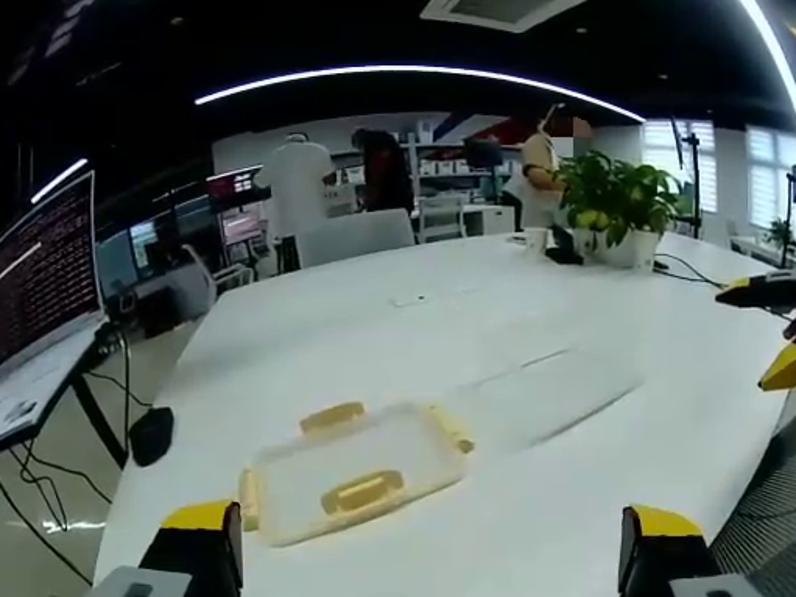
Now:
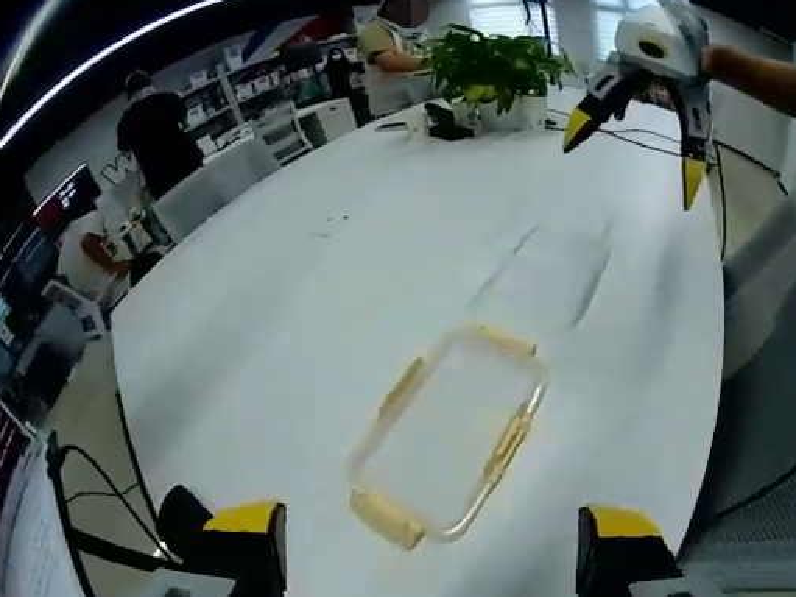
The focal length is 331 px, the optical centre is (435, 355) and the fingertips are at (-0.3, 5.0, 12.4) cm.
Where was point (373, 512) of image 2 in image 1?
[244, 488]
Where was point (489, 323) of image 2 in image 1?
[446, 409]
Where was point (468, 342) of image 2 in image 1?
[417, 417]
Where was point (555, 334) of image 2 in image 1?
[504, 445]
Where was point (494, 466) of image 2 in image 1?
[337, 508]
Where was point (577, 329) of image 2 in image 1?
[530, 448]
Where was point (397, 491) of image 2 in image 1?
[272, 491]
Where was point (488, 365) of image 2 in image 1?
[417, 441]
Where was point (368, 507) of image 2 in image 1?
[244, 482]
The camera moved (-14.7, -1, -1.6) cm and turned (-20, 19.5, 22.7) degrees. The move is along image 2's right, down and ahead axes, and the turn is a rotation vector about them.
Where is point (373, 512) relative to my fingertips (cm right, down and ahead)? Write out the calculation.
Match in image 1: (244, 488)
Lens distortion: too large to triangulate
Depth: about 22.4 cm
Right of the camera: about -4.6 cm
Down from the camera: about 11.7 cm
Offset = (right, down, depth) - fingertips = (-4.6, 11.7, 22.4) - (-0.3, 5.0, 12.4) = (-4.3, 6.7, 10.0) cm
Between the fingers? no
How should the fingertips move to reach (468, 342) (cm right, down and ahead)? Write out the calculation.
Match in image 1: (417, 417)
Lens distortion: small
Without the rotation = (417, 417) rotated by (20, -19.5, -22.7) degrees = (304, 328)
Parallax in x = 304 - 468 = -164 px
Pixels from centre = 304 - 435 = -131 px
Depth = (focal length * move right - pixels from centre * move ahead) / parallax = (331 * (-14.7) - (-131) * (-1.6)) / (-164) = (-4865.7 - 209.6) / (-164) = -5075.3 / (-164) = 30.9 cm
Right of the camera = (x - centre x) * depth / focal length = (468 - 435) * 30.9 / 331 = 3.1 cm
Down from the camera = (y - centre y) * depth / focal length = (342 - 355) * 30.9 / 331 = -1.2 cm
Offset = (right, down, depth) - fingertips = (3.1, -1.2, 30.9) - (-0.3, 5.0, 12.4) = (3.4, -6.2, 18.5) cm
Between the fingers? no
